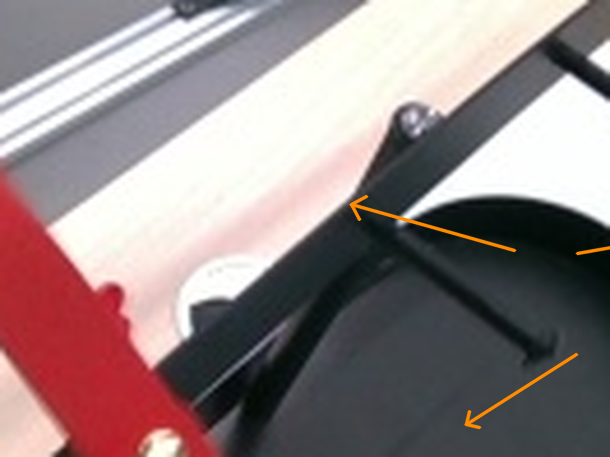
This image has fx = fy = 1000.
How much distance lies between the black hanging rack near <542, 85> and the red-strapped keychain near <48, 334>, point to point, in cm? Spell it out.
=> Thirteen centimetres.
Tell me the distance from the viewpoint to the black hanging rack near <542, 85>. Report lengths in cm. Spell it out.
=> Twenty-three centimetres.
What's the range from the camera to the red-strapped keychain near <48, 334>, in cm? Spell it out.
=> Fifteen centimetres.
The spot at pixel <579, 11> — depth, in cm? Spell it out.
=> Twenty-one centimetres.
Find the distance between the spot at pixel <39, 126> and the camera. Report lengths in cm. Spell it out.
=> One hundred nineteen centimetres.
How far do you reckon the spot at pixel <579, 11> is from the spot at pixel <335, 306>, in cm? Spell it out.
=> Eighteen centimetres.
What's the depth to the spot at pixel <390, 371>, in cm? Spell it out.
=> Thirty-eight centimetres.
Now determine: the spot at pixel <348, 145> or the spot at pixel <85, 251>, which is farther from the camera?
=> The spot at pixel <348, 145>.
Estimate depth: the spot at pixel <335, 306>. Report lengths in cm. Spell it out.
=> Thirty-eight centimetres.
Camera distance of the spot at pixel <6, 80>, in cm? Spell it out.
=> One hundred twenty-two centimetres.
